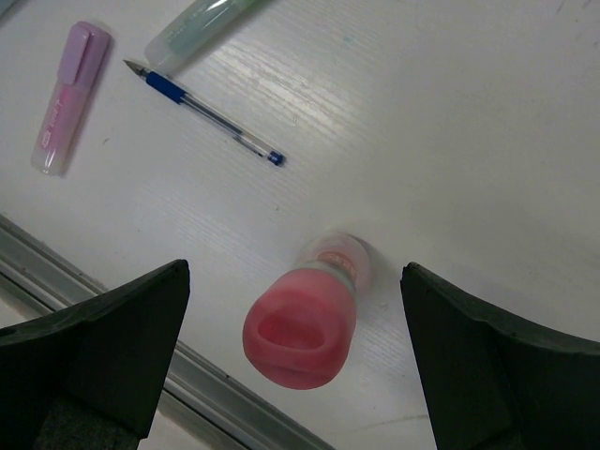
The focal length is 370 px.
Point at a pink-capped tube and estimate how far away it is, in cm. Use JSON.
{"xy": [88, 42], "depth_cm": 25.7}
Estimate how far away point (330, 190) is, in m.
0.250
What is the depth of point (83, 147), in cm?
28.6
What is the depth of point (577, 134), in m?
0.213
